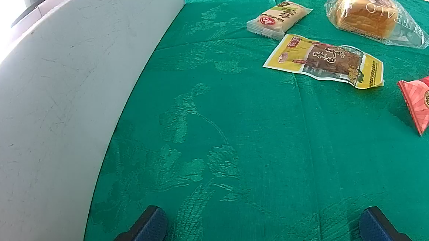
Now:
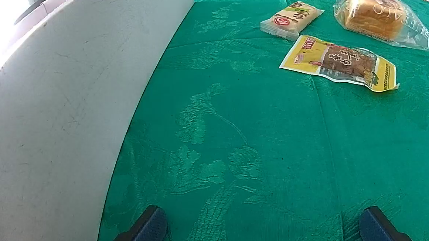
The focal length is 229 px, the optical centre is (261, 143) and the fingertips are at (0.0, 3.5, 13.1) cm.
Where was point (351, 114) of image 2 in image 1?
[333, 111]
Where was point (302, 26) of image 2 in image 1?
[288, 25]
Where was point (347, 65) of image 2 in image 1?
[331, 62]
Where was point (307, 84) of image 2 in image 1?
[290, 82]
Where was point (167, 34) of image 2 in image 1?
[156, 36]
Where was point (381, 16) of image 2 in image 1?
[373, 15]
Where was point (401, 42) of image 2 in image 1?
[394, 41]
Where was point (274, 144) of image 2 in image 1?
[253, 142]
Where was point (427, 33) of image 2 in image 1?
[420, 31]
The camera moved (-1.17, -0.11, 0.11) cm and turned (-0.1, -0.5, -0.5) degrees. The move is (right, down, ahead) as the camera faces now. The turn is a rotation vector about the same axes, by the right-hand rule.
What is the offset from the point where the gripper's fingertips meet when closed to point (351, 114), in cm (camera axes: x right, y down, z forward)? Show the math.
Same point in image 1: (333, 111)
Lens distortion: too large to triangulate
Depth ≈ 15.4 cm
Right of the camera ≈ 6.4 cm
Down from the camera ≈ -2.1 cm
From the fingertips = (right, down, depth) − fingertips = (6.4, -2.1, 15.4) − (0.0, 3.5, 13.1) = (6.4, -5.6, 2.3) cm
Between the fingers? no
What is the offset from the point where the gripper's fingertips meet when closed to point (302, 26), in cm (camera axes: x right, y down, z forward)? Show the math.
Same point in image 1: (288, 25)
Lens distortion: too large to triangulate
Depth ≈ 21.7 cm
Right of the camera ≈ 4.3 cm
Down from the camera ≈ -12.3 cm
From the fingertips = (right, down, depth) − fingertips = (4.3, -12.3, 21.7) − (0.0, 3.5, 13.1) = (4.3, -15.8, 8.6) cm
Between the fingers? no
